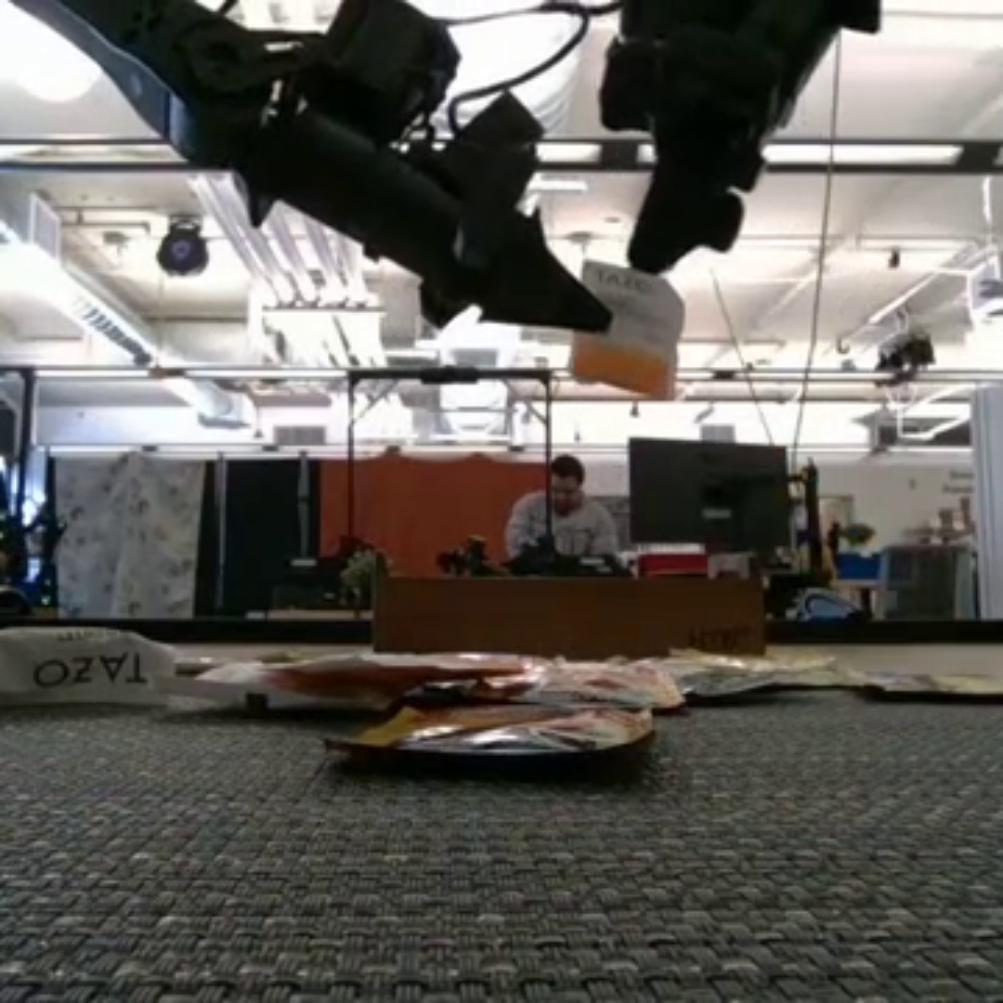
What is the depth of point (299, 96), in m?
0.513
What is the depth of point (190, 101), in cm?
46.8
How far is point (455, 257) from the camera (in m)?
0.458
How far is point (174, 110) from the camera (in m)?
0.485
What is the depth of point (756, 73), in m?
0.462
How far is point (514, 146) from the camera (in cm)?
43.6
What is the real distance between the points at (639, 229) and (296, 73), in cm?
21.0
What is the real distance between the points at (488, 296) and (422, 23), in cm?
16.7
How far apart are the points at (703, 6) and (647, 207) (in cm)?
14.7
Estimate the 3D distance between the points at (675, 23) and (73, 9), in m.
0.360
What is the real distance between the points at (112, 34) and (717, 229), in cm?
36.5
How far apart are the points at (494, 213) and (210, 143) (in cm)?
17.9
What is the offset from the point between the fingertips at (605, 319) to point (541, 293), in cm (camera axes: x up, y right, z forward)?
1.1, -3.9, -1.8
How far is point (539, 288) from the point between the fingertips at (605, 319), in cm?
4.6
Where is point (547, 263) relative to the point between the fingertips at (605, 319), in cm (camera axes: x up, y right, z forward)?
2.8, -3.6, -1.9
